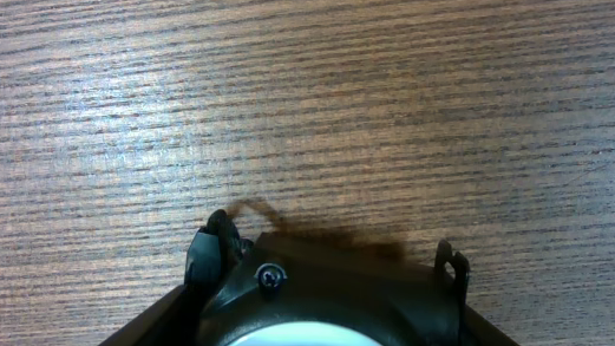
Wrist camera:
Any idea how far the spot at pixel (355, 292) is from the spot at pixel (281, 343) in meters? 0.017 m
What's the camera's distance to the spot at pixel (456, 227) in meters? 0.100 m
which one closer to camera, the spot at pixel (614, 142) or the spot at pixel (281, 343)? The spot at pixel (281, 343)
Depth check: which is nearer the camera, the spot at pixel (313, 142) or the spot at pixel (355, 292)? The spot at pixel (355, 292)
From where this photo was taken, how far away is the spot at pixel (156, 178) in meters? 0.102 m
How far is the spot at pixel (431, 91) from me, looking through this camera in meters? 0.096 m
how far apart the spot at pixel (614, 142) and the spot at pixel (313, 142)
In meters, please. 0.076 m
